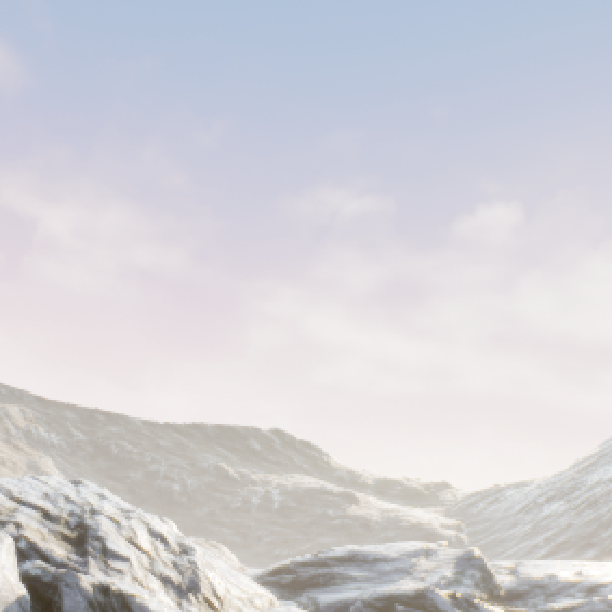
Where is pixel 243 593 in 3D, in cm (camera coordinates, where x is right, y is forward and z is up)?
(-274, 2827, -1243)

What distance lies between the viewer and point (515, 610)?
34.2m

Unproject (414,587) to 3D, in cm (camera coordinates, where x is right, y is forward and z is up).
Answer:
(478, 3212, -1326)

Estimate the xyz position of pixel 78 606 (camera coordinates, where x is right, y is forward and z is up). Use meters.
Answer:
(-5.50, 15.38, -7.38)

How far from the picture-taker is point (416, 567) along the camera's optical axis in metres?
34.9

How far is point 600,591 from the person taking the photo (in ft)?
121

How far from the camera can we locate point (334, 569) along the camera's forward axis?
3584 cm

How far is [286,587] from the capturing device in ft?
120

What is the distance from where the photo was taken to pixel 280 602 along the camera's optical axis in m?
31.4

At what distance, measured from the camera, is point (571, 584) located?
37590 mm

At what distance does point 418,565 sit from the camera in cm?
3530

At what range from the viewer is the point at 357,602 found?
30.0 m
